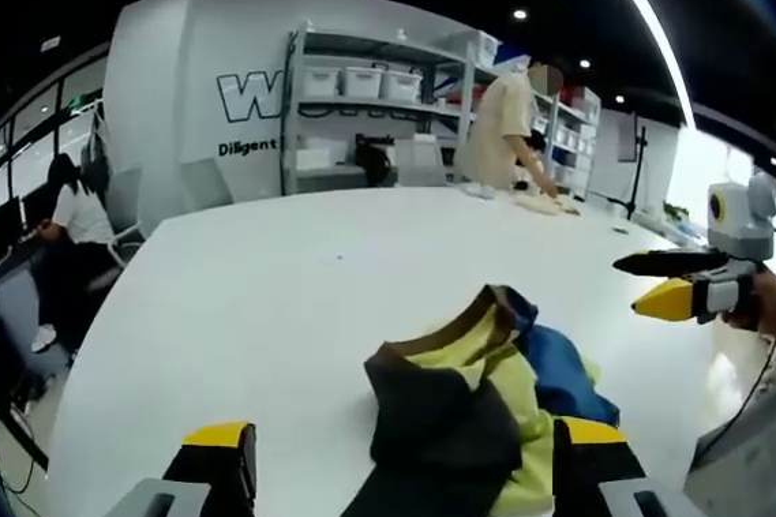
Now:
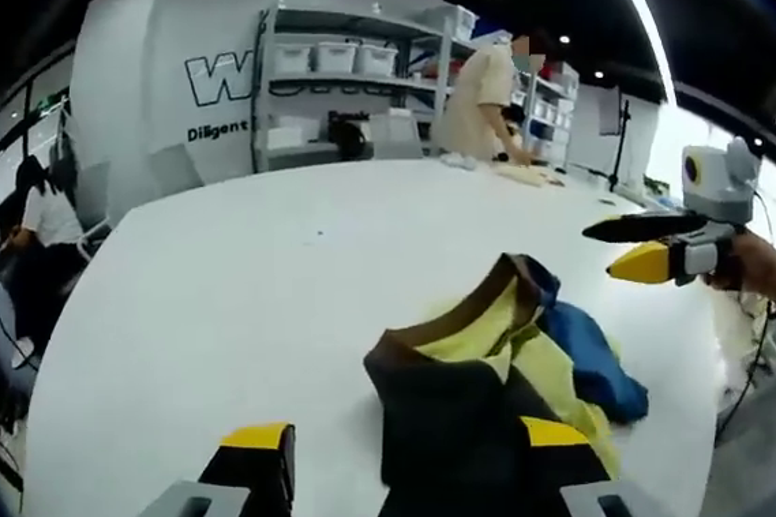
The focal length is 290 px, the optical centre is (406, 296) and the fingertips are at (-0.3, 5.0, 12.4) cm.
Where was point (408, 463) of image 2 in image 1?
[390, 443]
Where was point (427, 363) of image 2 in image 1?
[414, 369]
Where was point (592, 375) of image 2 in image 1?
[558, 391]
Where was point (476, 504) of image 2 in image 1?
[442, 482]
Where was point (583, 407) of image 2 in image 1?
[544, 415]
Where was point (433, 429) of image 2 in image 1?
[411, 417]
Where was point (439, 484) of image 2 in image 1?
[414, 463]
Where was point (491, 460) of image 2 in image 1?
[456, 448]
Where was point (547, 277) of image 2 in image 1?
[525, 305]
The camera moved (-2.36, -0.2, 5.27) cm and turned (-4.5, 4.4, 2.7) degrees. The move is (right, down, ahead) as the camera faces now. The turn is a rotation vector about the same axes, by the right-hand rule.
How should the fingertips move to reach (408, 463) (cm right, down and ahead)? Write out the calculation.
In image 1: (390, 443)
Lens distortion: noticeable, but triangulation still works here
Corrected for the turn = (390, 443) rotated by (4.5, -4.4, -2.7) degrees = (375, 417)
Shift in y = 417 - 463 = -46 px
Pixels from centre = 417 - 296 = 121 px
Depth = (focal length × move down - pixels from centre × move ahead) / shift = (290 × (-0.2) - 121 × 5.27) / (-46) = (-58 - 637.67) / (-46) = -695.67 / (-46) = 15.1 cm
Right of the camera ≈ 0.1 cm
Down from the camera ≈ 9.9 cm
From the fingertips = (right, down, depth) - fingertips = (0.1, 9.9, 15.1) - (-0.3, 5.0, 12.4) = (0.4, 4.9, 2.7) cm
Between the fingers? no
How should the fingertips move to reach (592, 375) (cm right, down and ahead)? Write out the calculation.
In image 1: (558, 391)
Lens distortion: too large to triangulate
Depth ≈ 18.6 cm
Right of the camera ≈ 14.6 cm
Down from the camera ≈ 6.2 cm
From the fingertips = (right, down, depth) - fingertips = (14.6, 6.2, 18.6) - (-0.3, 5.0, 12.4) = (14.9, 1.2, 6.2) cm
Between the fingers? no
